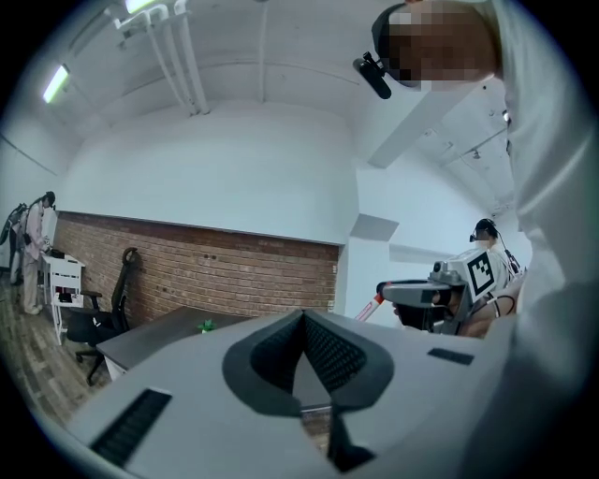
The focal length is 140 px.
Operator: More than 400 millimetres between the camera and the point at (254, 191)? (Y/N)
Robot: Y
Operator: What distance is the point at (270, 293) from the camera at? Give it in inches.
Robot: about 43.3 inches
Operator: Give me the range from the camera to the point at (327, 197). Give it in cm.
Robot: about 118.7 centimetres
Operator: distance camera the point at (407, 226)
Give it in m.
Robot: about 1.304 metres
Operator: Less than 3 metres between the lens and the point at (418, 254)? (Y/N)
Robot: Y
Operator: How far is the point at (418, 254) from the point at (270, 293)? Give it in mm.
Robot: about 1678 millimetres
